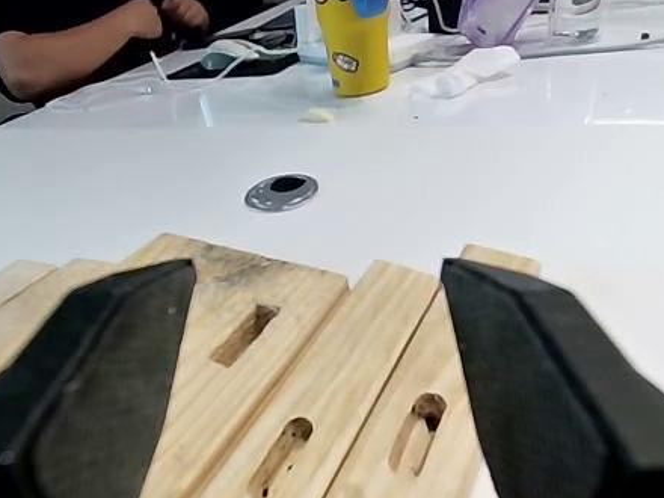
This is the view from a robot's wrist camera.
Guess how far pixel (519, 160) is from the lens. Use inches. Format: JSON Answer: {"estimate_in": 13.7}
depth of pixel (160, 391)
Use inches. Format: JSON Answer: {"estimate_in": 3.3}
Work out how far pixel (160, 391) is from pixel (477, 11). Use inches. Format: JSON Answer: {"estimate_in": 23.9}
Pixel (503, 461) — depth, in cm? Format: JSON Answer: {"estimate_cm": 7.6}
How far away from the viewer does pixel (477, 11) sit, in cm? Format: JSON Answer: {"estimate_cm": 56.3}
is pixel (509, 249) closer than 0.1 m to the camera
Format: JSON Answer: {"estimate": false}
